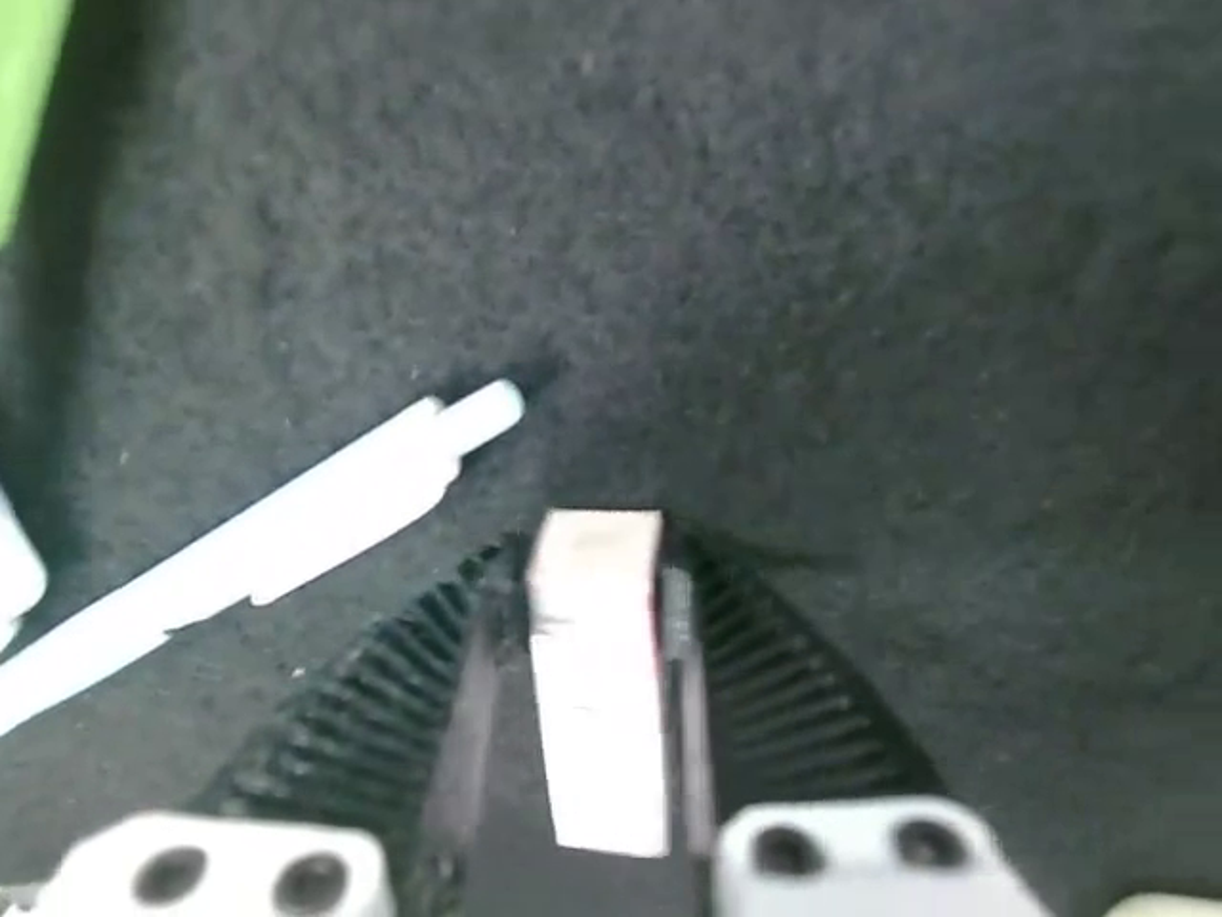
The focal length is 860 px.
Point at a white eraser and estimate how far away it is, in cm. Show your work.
Position in the image: (596, 658)
Endpoints: (535, 685), (659, 682)
Apparent size = √((659 − 535)² + (685 − 682)²) = 124 px
Real size ≈ 1.9 cm
Distance from the camera = focal length × real size ÷ apparent size = 860 × 1.9 ÷ 124 = 13.2 cm
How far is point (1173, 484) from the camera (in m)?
0.109
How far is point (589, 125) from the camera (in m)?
0.093
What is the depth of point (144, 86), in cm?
9.7
